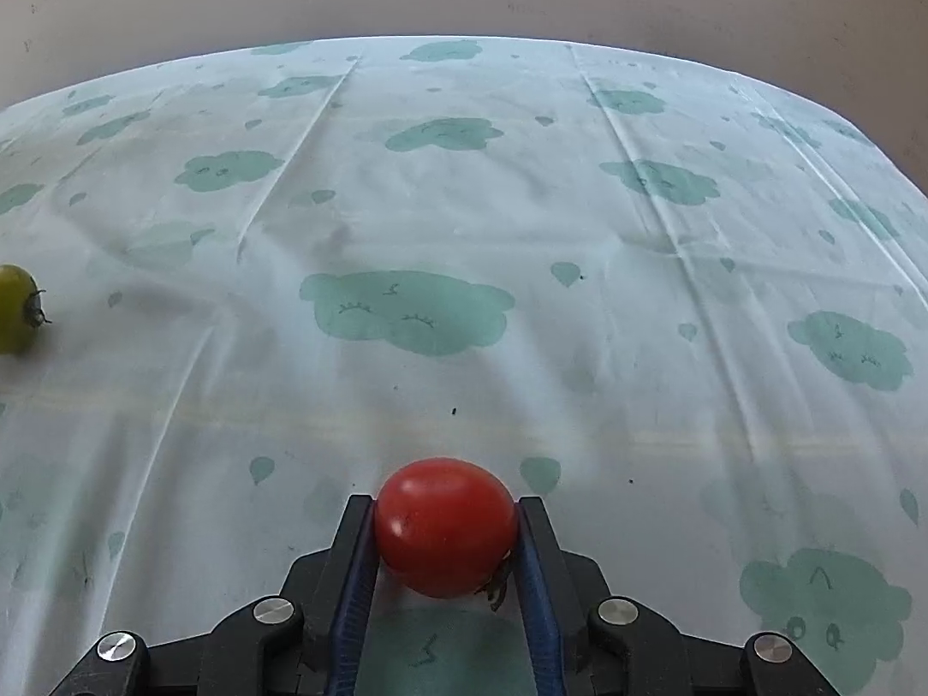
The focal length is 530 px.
To set a sponge in the opposite half of the image from the smaller green tomato at (4, 314), should the robot put it in the left or right half?
right
If a tape measure were stretched from the small red tomato at (442, 514) to the smaller green tomato at (4, 314), which way would it unroll in the image, left or right?
left
First claim: the smaller green tomato at (4, 314) is nearer the camera than the small red tomato at (442, 514). Second claim: the small red tomato at (442, 514) is nearer the camera than the smaller green tomato at (4, 314). Which is true, the first claim or the second claim?
the second claim
